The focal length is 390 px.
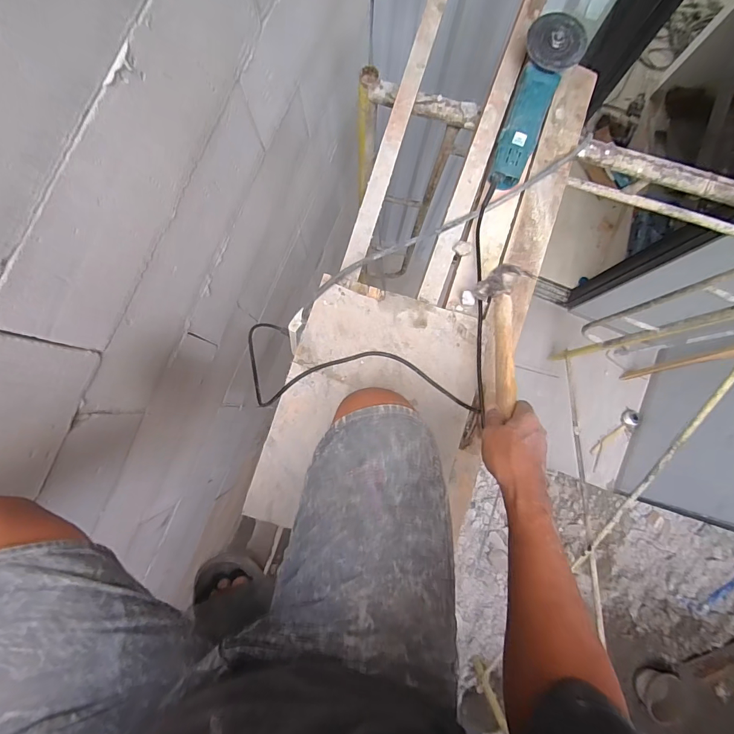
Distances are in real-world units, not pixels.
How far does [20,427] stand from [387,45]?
1369 millimetres

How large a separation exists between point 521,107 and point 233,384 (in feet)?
3.306

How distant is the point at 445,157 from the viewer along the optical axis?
935 mm

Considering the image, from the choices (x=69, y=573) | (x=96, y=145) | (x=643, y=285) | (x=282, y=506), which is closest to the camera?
(x=69, y=573)

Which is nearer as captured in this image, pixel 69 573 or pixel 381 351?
pixel 69 573

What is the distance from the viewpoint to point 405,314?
0.683 metres

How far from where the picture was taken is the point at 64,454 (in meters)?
0.595

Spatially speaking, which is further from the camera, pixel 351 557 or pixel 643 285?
pixel 643 285

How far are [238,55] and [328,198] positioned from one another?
2.904 ft

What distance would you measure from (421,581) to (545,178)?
0.707 meters

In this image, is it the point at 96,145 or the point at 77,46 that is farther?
the point at 96,145

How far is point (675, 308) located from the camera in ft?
4.473

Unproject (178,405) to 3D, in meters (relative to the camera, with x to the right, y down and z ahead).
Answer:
(-0.439, 0.090, 0.905)

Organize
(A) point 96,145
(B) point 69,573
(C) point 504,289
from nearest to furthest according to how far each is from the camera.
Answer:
(B) point 69,573 < (A) point 96,145 < (C) point 504,289

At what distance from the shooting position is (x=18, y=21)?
334mm

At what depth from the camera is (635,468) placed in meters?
2.304

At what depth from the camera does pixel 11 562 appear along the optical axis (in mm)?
356

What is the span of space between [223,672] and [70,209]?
1.703 feet

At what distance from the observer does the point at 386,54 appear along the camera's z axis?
1214mm

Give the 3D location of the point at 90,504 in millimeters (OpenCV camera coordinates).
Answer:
(-512, 255, 719)

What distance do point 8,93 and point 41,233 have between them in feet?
0.430

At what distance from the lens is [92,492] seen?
71.0cm

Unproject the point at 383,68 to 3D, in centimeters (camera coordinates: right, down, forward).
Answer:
(5.1, -94.6, 124.7)
